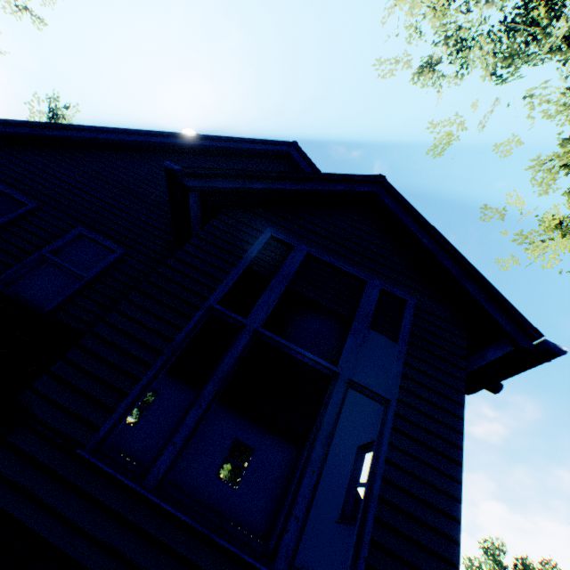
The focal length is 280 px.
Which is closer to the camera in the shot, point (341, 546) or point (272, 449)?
point (341, 546)

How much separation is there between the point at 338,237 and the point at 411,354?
2165 millimetres

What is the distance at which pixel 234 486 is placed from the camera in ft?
37.6

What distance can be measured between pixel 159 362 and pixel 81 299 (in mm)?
2442

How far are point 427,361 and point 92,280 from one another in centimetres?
522

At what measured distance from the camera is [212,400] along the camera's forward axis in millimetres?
2916

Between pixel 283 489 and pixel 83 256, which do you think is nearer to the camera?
pixel 83 256

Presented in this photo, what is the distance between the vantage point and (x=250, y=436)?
12711 millimetres

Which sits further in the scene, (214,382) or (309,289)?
(309,289)

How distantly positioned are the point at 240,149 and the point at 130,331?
5.87 m

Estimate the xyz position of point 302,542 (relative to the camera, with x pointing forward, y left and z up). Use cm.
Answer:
(729, -44, -660)

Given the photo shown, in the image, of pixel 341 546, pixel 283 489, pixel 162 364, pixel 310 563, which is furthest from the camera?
pixel 283 489

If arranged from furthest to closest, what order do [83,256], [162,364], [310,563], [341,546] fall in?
[83,256] → [310,563] → [341,546] → [162,364]

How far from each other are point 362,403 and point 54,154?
31.9 ft

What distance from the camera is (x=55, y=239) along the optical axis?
5.02m

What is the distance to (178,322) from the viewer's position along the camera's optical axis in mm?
3305

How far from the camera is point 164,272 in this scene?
3.68 meters

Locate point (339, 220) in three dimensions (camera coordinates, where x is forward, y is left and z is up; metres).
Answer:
(5.08, -0.98, 1.15)

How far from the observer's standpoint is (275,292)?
151 inches

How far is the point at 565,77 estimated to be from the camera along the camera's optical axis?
756 centimetres

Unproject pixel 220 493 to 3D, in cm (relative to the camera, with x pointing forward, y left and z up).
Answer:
(1129, 256, -827)

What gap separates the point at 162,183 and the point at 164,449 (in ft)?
18.8

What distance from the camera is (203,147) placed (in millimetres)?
7102
